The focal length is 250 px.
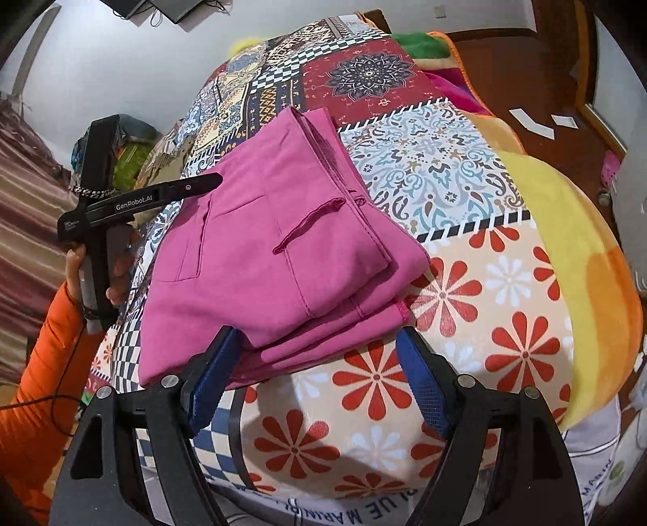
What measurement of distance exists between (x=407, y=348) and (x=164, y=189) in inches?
7.99

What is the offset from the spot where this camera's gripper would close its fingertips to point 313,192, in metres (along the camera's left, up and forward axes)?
(0.003, 0.079, 0.009)

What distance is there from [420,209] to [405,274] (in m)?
0.059

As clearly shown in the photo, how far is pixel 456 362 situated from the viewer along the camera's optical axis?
99mm

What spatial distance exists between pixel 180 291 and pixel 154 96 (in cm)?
186.8

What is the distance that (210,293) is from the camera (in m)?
0.135

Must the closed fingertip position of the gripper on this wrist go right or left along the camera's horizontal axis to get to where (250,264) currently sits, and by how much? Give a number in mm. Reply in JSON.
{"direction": "left", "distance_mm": 38}

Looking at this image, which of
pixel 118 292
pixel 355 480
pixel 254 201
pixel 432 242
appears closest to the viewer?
pixel 355 480

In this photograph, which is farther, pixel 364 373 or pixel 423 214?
pixel 423 214

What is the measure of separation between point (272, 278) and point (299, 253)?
1.8 cm

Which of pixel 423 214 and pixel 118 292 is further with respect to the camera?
pixel 118 292

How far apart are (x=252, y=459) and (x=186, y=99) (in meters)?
1.915

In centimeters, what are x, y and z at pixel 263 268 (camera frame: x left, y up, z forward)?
(2.8, 0.0, 13.1)

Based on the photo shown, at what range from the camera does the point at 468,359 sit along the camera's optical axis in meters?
0.096

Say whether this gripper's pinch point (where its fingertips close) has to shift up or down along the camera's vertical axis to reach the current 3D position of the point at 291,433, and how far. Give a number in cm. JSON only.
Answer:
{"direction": "down", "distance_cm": 4.4}

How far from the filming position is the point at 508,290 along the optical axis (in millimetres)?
98

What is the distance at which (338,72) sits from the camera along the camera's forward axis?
271mm

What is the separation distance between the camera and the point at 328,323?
0.113m

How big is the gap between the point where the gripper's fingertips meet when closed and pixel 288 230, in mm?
59

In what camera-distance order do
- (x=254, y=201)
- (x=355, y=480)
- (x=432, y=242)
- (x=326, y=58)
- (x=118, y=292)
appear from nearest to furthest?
1. (x=355, y=480)
2. (x=432, y=242)
3. (x=254, y=201)
4. (x=118, y=292)
5. (x=326, y=58)

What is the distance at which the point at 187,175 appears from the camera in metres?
0.360

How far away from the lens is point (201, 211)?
193mm

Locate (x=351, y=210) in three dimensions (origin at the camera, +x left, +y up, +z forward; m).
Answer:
(-0.018, 0.029, 0.122)

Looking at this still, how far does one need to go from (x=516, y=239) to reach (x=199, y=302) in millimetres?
186

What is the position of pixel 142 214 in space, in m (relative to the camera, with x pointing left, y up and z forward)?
(0.383, 0.118, 0.443)

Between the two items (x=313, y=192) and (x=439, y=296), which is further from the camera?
(x=313, y=192)

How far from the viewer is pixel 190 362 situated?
84 mm
